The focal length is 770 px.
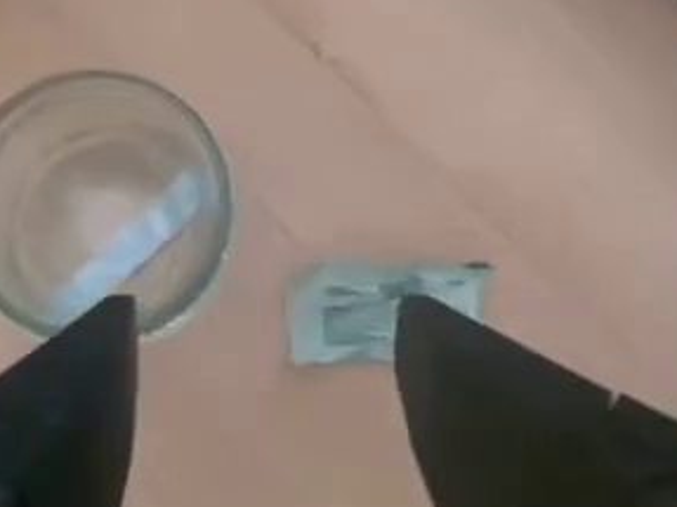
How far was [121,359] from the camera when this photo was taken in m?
0.095

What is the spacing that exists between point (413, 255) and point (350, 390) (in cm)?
4.6

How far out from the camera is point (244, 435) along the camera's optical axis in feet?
0.762

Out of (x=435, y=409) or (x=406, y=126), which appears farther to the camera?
(x=406, y=126)

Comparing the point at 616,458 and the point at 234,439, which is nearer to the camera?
the point at 616,458

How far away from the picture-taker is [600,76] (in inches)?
10.54

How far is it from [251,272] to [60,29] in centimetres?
10.2

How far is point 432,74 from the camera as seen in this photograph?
0.846 feet

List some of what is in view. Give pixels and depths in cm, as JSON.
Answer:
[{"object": "narrow glassy bin", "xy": [93, 208], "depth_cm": 21.2}]

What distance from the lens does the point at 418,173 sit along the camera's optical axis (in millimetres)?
253

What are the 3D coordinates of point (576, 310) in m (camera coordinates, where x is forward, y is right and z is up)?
(0.256, 0.071, -0.017)

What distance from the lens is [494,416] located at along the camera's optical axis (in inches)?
3.14

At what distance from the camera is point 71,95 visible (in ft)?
0.631

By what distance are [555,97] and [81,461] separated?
222mm

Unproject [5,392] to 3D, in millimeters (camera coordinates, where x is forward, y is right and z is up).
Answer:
(70, -32, -14)

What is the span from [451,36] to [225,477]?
158 millimetres

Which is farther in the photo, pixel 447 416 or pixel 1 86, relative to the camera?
pixel 1 86

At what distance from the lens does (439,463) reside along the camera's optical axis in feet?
0.304
